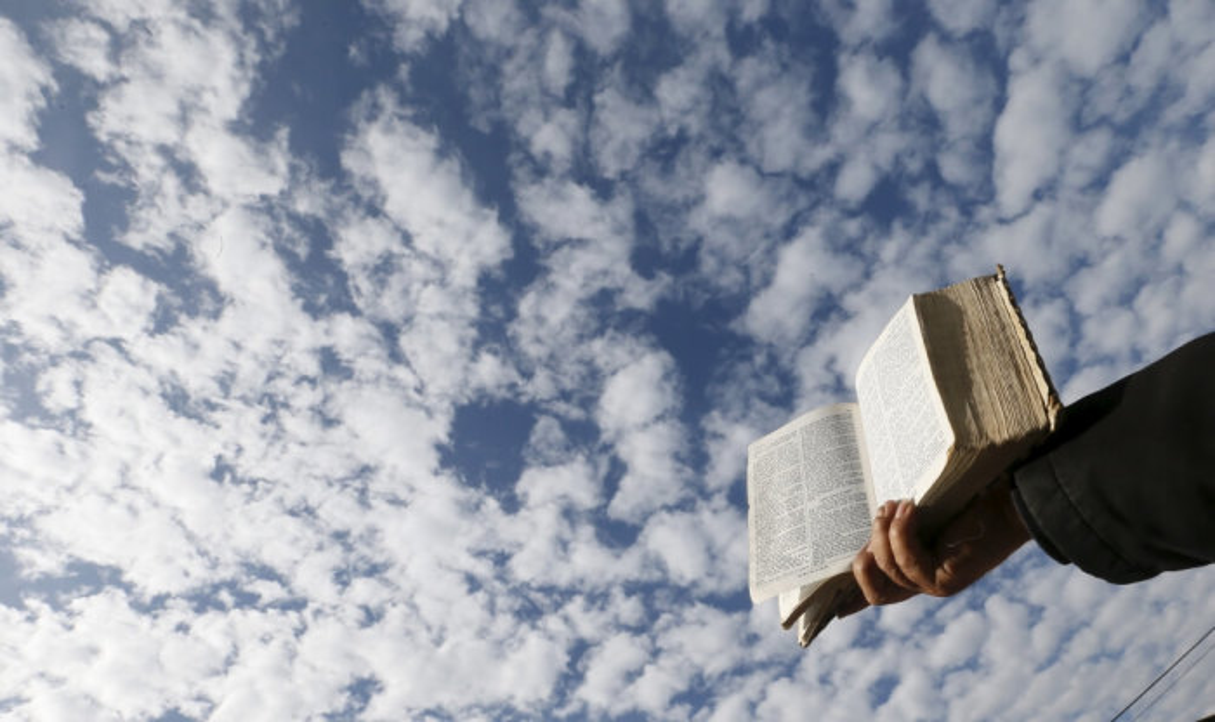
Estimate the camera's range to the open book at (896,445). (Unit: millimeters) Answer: 511
